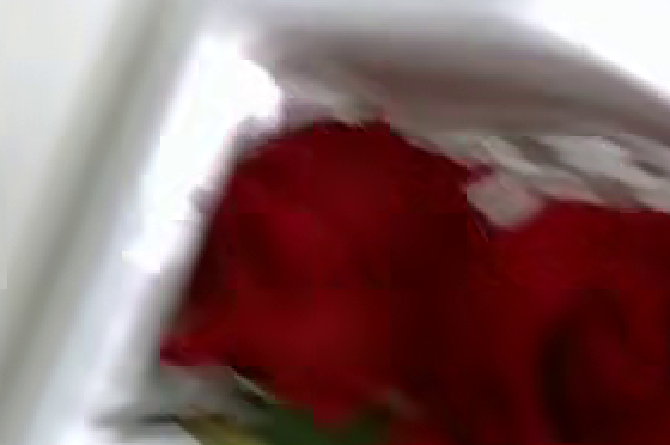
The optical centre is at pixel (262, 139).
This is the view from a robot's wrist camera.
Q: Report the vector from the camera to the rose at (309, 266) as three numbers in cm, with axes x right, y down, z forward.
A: 1.0, 2.7, 19.8
